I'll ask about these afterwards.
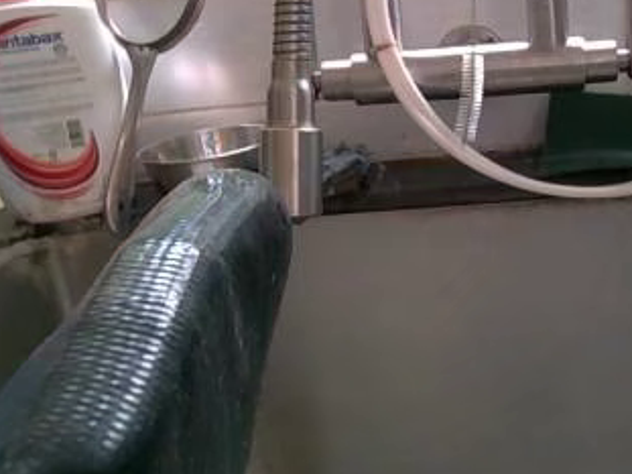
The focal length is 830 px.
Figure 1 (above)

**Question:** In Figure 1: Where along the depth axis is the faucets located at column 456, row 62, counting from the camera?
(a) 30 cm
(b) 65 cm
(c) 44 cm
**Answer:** (c) 44 cm

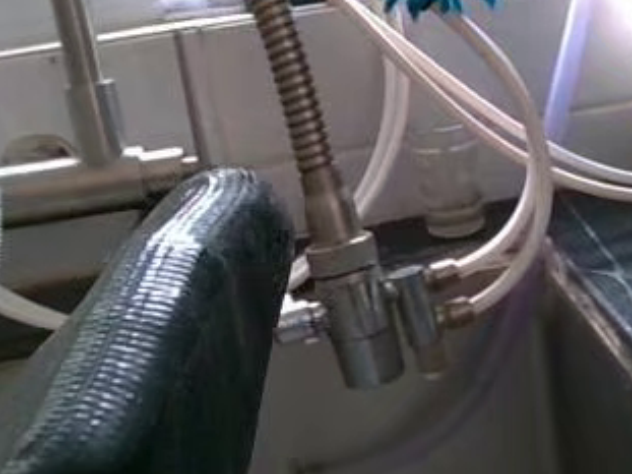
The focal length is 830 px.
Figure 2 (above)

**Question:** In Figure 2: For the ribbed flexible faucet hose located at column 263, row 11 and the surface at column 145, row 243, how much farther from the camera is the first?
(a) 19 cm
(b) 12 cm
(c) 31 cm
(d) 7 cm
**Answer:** (a) 19 cm

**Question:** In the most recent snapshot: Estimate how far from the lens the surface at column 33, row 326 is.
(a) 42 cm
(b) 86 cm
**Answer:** (a) 42 cm

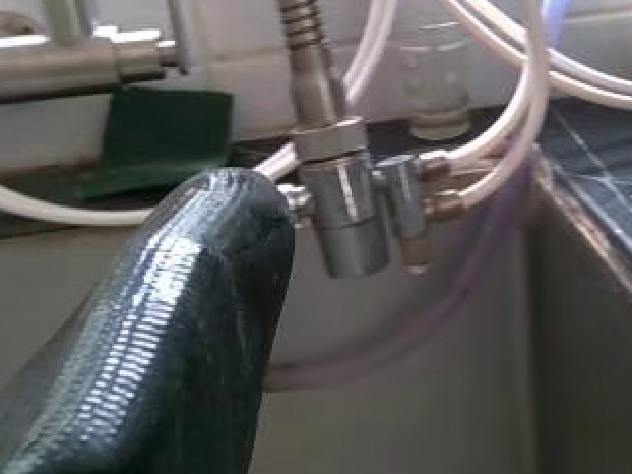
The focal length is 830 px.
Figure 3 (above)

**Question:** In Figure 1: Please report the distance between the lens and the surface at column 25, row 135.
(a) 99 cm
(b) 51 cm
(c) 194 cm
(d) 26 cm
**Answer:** (b) 51 cm

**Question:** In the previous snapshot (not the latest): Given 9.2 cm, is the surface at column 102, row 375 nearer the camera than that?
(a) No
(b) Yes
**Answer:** (b) Yes

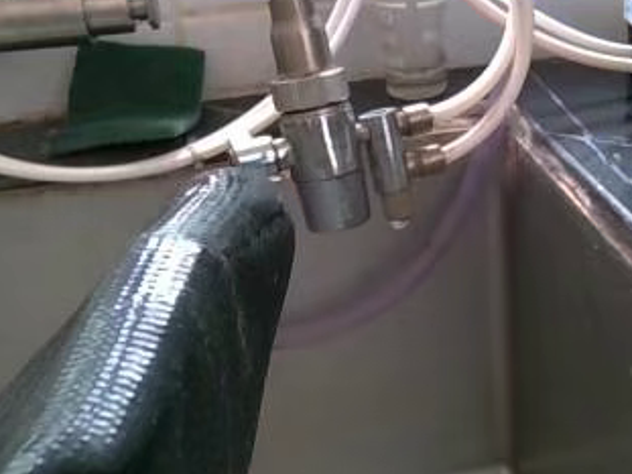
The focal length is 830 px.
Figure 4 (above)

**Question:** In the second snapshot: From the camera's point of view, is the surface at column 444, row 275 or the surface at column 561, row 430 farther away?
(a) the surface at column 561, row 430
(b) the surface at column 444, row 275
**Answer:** (a) the surface at column 561, row 430

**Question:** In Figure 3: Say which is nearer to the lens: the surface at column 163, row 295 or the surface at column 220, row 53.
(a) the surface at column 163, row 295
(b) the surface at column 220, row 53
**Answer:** (a) the surface at column 163, row 295

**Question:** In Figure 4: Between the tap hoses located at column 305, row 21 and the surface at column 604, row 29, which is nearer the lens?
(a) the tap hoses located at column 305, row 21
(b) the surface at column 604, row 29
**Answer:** (a) the tap hoses located at column 305, row 21

